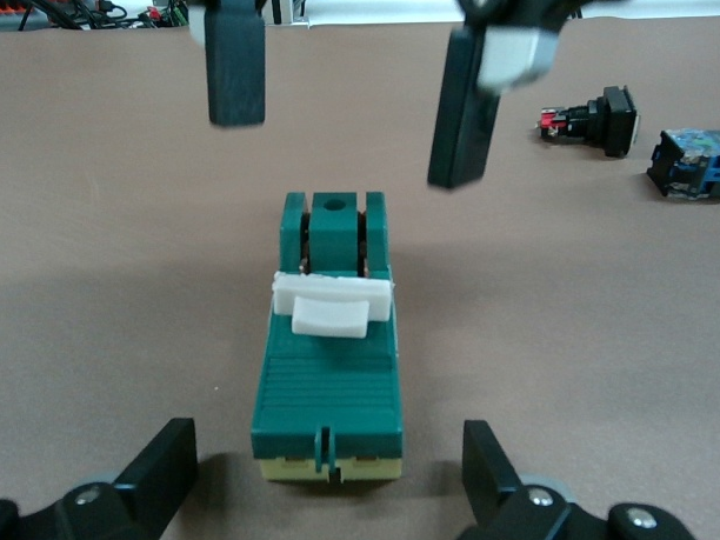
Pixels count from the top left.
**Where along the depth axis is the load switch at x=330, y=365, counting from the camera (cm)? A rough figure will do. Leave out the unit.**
14

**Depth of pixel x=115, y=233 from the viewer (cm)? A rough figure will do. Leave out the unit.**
25

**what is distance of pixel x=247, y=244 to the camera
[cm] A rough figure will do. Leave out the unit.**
24

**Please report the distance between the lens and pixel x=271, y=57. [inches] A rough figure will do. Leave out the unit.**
20

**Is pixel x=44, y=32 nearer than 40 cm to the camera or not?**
No.

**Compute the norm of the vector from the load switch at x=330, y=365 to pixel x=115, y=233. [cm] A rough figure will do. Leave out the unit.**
17

